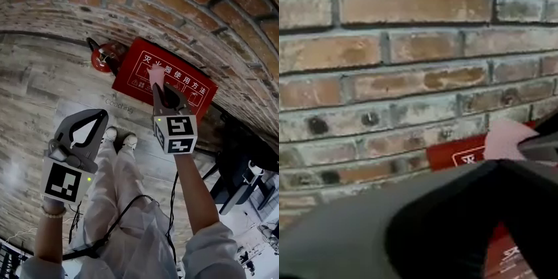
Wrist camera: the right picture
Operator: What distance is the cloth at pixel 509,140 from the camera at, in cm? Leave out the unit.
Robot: 27
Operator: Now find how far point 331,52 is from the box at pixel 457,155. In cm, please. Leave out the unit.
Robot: 26
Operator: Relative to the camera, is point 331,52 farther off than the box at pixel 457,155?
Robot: No
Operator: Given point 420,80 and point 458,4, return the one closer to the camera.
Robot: point 458,4
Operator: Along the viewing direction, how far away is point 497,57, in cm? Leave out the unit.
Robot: 32
